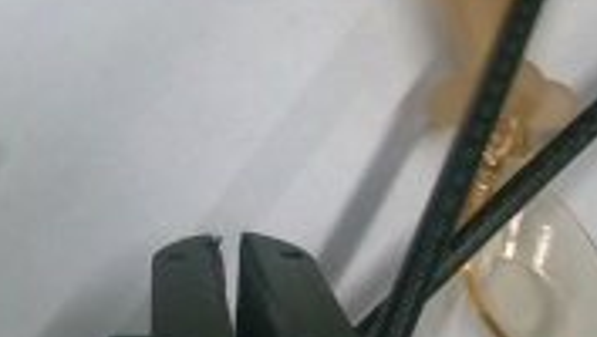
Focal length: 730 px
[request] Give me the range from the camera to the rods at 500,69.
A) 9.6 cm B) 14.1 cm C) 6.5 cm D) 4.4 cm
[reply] B
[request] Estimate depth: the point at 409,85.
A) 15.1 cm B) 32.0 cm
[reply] A
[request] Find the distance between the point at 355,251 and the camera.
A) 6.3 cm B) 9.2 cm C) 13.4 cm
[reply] C
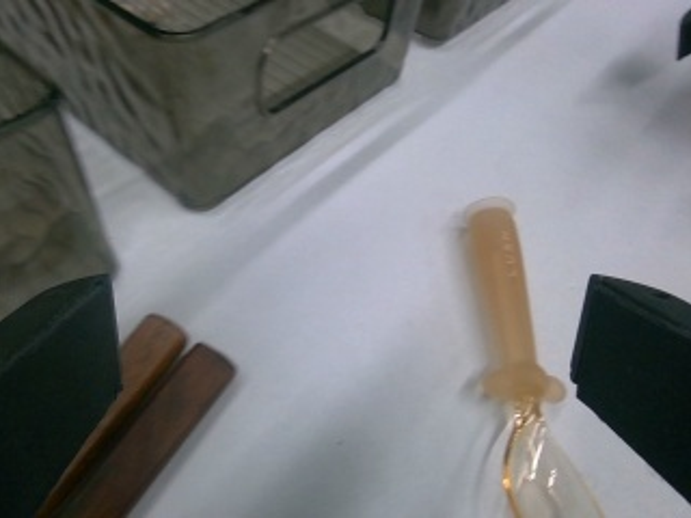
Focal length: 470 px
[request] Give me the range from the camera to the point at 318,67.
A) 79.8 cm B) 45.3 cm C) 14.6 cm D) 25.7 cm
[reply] D
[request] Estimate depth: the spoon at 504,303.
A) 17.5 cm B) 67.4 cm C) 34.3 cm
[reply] A
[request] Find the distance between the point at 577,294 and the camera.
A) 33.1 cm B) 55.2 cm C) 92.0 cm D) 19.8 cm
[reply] D
